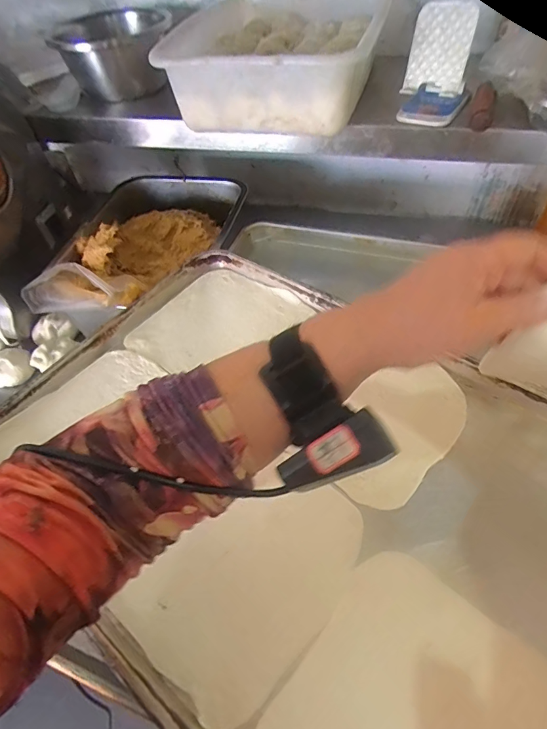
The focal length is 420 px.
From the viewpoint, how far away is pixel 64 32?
2.291 ft

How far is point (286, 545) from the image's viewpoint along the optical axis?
36.1cm

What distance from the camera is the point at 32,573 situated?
20.3 centimetres

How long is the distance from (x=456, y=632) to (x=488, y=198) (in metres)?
0.827

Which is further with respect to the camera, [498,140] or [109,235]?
[109,235]

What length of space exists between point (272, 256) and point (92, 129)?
1.209ft

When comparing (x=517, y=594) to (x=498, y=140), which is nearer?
(x=517, y=594)

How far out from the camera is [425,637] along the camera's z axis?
31.8 cm

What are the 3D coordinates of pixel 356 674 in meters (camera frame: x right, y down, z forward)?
(0.060, 0.225, 0.310)

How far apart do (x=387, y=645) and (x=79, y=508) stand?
24.7 centimetres

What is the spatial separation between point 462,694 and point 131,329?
495 mm

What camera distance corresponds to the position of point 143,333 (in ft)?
1.789

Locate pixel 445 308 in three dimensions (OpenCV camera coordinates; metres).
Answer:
(0.097, -0.032, 0.237)

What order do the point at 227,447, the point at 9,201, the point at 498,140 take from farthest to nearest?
the point at 9,201
the point at 498,140
the point at 227,447

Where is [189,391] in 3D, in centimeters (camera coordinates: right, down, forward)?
(-5.0, 1.6, 25.2)

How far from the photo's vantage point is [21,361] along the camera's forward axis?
2.285ft

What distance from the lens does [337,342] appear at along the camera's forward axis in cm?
24.2

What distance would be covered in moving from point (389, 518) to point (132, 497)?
9.10 inches

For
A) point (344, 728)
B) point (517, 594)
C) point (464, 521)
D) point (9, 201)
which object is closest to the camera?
point (344, 728)

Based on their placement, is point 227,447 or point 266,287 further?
point 266,287

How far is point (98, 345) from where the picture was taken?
1.720ft

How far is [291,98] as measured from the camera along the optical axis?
49.6cm

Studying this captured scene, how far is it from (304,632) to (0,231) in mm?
676
